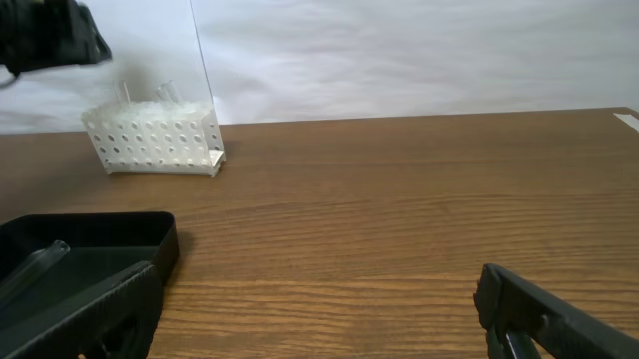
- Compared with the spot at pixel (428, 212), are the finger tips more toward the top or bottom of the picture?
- The finger tips are closer to the bottom edge than the spot at pixel (428, 212).
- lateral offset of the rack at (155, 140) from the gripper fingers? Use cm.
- Should be 23.3 cm to the left.
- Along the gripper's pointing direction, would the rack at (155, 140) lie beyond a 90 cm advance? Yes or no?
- no
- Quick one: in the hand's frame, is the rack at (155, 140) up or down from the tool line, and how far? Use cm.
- Move 8.9 cm down.
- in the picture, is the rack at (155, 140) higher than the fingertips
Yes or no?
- Yes.
